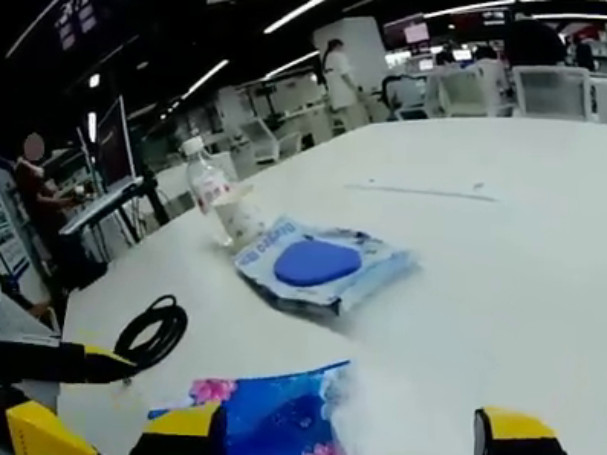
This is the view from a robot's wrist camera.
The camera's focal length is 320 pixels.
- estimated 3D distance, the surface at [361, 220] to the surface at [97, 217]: 70.0 cm
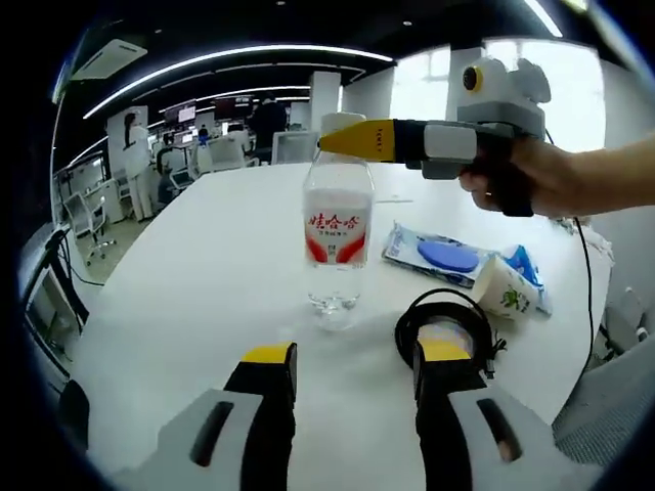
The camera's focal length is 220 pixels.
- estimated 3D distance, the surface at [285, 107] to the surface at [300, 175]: 207.0 cm
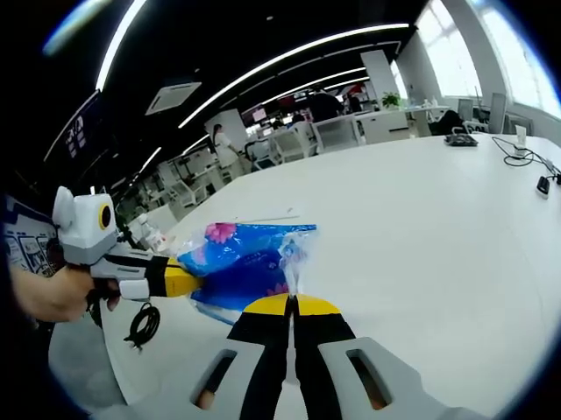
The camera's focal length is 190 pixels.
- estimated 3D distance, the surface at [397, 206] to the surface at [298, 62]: 541.1 cm
